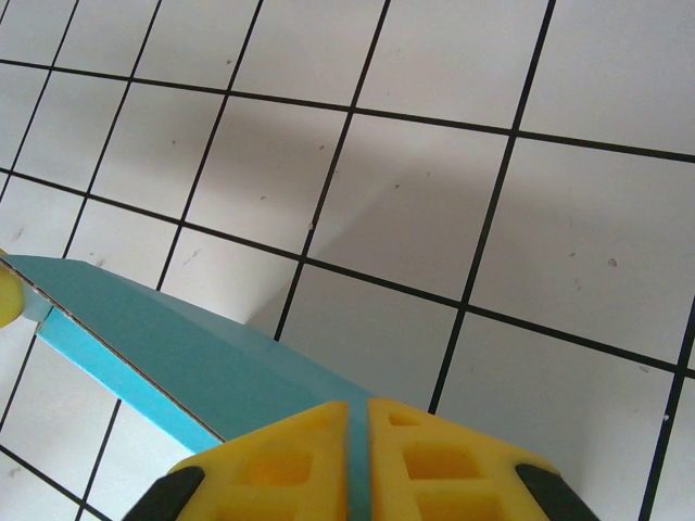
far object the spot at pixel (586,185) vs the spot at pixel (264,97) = spot at pixel (264,97)
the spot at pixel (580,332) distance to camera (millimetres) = 208
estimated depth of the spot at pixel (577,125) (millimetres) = 226
